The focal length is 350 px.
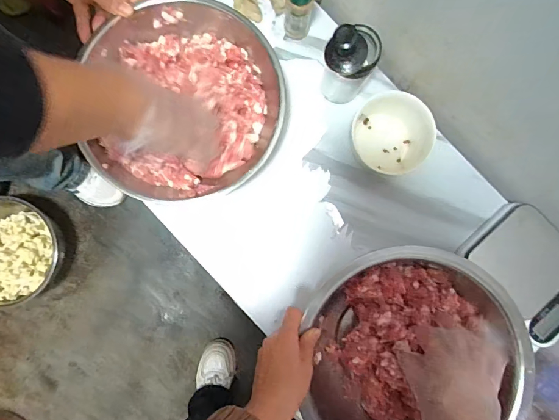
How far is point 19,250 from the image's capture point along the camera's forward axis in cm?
87.1

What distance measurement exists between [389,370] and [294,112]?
37.9cm

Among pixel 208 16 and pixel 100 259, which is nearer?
pixel 208 16

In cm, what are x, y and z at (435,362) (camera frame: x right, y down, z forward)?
(18.0, 17.6, 40.3)

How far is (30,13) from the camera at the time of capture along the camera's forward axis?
949mm

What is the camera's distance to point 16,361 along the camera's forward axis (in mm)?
905

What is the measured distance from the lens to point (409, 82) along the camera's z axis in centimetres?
53.2

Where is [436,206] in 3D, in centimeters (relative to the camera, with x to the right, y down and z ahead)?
(26.3, -0.7, 58.5)

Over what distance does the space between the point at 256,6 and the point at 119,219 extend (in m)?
0.684

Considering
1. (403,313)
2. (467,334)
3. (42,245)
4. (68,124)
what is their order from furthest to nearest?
(42,245) → (403,313) → (467,334) → (68,124)

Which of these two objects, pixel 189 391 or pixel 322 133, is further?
pixel 189 391

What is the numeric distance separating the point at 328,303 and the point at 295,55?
0.366m

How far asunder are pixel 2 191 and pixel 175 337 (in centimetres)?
61.6

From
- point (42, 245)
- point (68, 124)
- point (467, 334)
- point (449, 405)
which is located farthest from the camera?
point (42, 245)

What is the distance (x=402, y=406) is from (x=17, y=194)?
3.523 feet

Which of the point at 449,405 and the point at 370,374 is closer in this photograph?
the point at 449,405

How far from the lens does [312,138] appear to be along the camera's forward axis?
1.706 feet

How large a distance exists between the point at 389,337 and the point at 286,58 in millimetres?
418

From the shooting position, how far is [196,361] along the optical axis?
3.047ft

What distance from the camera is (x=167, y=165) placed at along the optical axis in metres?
0.467

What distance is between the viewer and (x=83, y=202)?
0.937m

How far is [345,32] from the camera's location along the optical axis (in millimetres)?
368

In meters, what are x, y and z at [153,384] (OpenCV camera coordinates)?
(-0.342, 0.472, 0.926)
